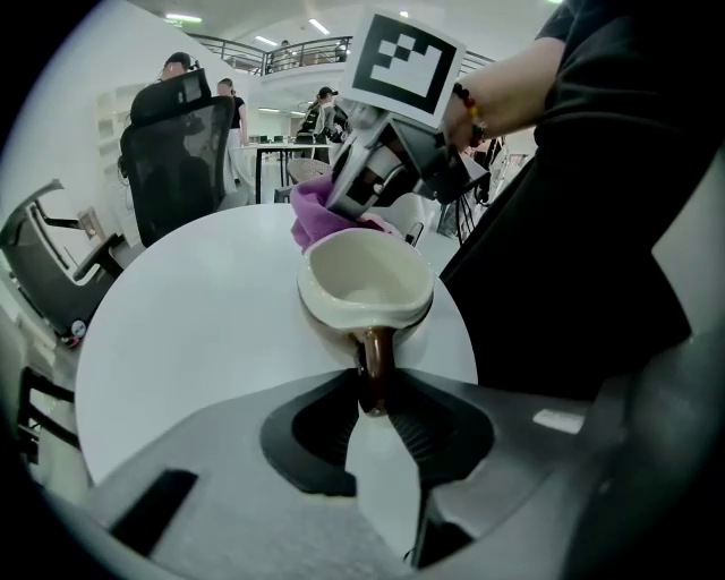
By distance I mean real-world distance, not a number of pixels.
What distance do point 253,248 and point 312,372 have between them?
19.6 centimetres

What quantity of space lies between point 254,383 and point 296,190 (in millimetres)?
178

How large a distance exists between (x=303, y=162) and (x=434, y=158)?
3.580 ft

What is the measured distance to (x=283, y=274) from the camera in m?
0.201

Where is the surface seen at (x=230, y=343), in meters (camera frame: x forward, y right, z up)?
(0.131, -0.129, -0.053)

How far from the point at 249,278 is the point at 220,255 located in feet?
0.244

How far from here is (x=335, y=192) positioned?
14.0cm

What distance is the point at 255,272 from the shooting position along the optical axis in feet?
0.634

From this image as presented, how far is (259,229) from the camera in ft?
0.822

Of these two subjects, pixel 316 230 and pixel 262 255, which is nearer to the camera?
pixel 316 230

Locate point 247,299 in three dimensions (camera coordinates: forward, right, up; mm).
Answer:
(167, -134, -14)

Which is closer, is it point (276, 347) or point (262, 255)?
point (276, 347)

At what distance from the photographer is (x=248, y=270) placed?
19.3cm

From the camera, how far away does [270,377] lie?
12.3 cm

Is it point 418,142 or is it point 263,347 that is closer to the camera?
point 418,142

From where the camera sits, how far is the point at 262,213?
0.925 feet

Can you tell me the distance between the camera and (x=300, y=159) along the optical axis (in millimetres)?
858
